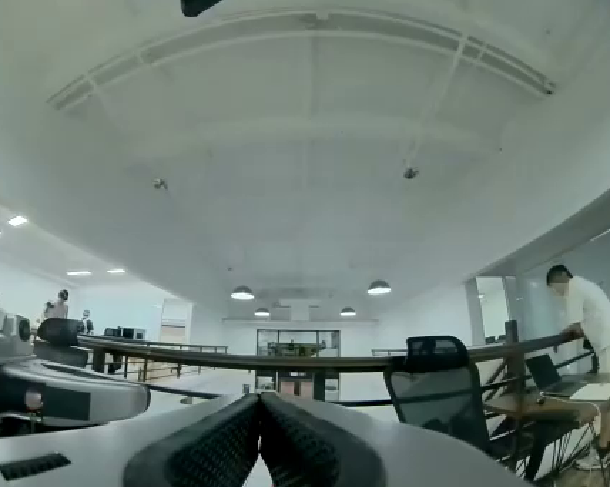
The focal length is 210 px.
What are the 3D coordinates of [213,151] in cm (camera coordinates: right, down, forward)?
(-120.0, -130.1, 273.6)

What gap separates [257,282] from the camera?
6219 mm

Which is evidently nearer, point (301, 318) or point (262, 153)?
point (262, 153)

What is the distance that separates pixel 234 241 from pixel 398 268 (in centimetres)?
418.2

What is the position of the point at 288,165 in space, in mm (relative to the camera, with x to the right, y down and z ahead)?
(-214, -1124, 3105)

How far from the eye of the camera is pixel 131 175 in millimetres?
2675

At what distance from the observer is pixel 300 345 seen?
19.564 ft

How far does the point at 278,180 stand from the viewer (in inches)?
130.09

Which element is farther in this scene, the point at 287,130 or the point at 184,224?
the point at 184,224

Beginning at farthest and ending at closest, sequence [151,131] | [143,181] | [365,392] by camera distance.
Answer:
[365,392] → [143,181] → [151,131]

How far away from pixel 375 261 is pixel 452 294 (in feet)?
6.52

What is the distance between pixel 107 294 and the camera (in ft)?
15.05

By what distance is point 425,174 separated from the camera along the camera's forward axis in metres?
3.27

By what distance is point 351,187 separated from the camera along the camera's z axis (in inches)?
138.63

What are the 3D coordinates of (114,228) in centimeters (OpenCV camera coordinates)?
(-324.6, -41.0, 289.9)

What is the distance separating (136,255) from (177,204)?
1296mm

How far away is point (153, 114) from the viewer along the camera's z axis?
2.08m

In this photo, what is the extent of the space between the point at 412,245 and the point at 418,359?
4.49 metres

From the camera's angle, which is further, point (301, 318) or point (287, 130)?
point (301, 318)

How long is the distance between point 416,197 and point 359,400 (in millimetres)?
3628

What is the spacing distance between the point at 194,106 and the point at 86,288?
6551mm

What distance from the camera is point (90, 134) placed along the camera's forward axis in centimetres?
194.7

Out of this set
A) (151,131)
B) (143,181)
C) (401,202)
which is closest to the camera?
(151,131)
